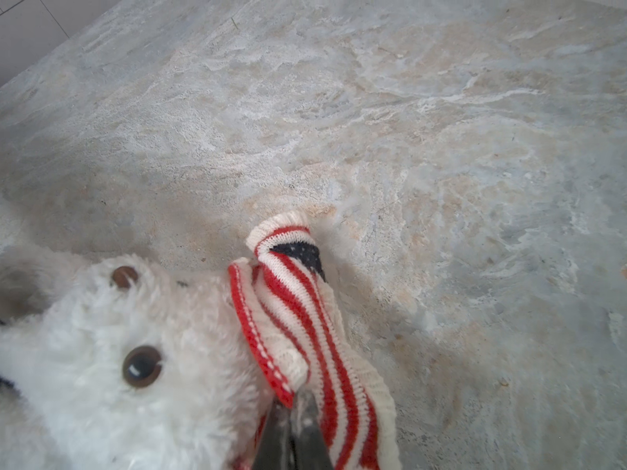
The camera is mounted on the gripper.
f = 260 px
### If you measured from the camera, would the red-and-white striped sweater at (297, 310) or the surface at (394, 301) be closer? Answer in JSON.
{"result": "red-and-white striped sweater at (297, 310)"}

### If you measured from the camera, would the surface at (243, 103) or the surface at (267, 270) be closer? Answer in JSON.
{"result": "surface at (267, 270)"}

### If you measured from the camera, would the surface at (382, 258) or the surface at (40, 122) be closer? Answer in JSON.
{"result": "surface at (382, 258)"}

